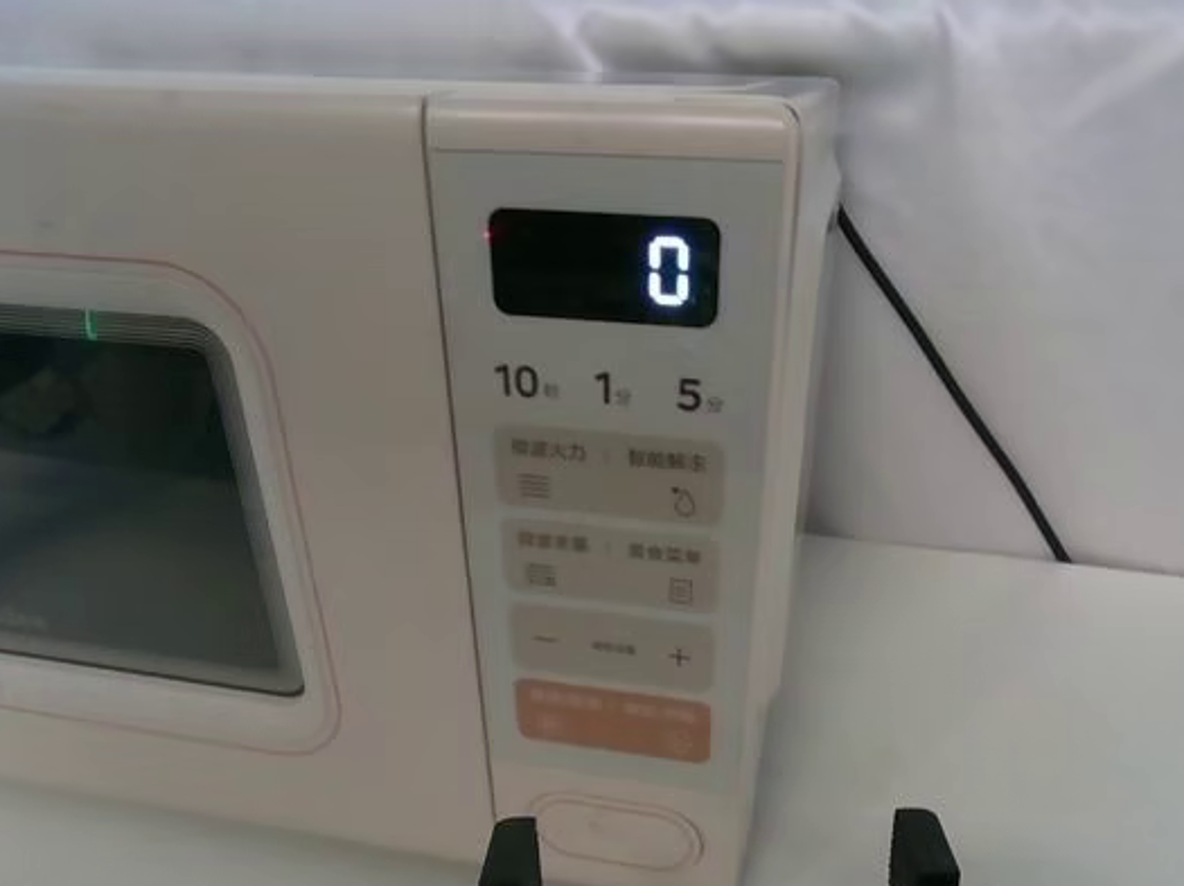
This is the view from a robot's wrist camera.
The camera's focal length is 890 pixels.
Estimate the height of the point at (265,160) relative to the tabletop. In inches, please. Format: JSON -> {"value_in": 9.5}
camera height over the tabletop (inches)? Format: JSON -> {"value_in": 10.6}
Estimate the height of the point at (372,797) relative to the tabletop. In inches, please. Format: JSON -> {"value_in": 1.6}
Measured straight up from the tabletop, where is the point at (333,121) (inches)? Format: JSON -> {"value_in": 9.8}
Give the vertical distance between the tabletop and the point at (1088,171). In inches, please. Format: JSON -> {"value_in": 8.5}
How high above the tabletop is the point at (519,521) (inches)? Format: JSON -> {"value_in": 6.1}
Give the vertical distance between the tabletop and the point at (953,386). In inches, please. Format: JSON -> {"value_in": 4.0}
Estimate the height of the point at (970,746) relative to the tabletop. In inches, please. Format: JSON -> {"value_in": 0.0}
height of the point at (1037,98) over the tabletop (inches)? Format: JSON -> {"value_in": 9.7}
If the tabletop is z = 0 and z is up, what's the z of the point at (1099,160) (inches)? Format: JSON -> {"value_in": 8.7}
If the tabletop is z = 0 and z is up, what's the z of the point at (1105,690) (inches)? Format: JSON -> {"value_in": 0.0}
